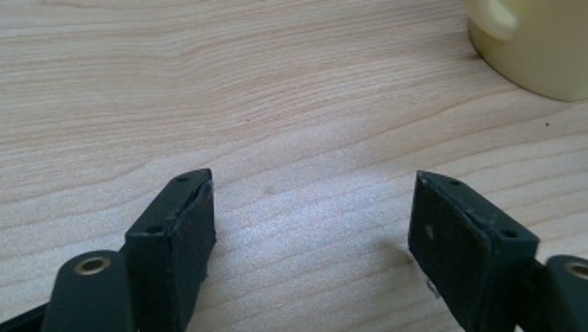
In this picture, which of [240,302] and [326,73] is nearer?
[240,302]

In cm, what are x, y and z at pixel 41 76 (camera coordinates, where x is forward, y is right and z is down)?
(13.4, -9.5, -3.4)

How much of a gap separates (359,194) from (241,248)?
0.042m

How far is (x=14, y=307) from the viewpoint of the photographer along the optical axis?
91mm

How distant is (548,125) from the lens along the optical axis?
14.4 centimetres

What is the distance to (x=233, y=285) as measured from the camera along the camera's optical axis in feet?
0.328

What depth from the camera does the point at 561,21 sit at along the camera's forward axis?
128 millimetres

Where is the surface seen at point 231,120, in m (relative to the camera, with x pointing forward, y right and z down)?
(0.131, -0.022, -0.016)

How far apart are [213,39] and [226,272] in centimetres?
9.8

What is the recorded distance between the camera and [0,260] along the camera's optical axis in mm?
97

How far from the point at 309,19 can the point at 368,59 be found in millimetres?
34

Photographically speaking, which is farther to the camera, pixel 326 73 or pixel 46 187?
pixel 326 73

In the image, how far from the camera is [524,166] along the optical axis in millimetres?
132

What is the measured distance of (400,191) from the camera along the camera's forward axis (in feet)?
0.399

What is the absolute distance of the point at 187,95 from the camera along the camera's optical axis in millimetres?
135

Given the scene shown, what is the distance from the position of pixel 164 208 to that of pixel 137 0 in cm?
12.9

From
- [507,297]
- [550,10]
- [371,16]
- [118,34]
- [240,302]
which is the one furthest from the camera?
[371,16]

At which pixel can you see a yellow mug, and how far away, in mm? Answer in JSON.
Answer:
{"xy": [553, 32], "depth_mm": 132}
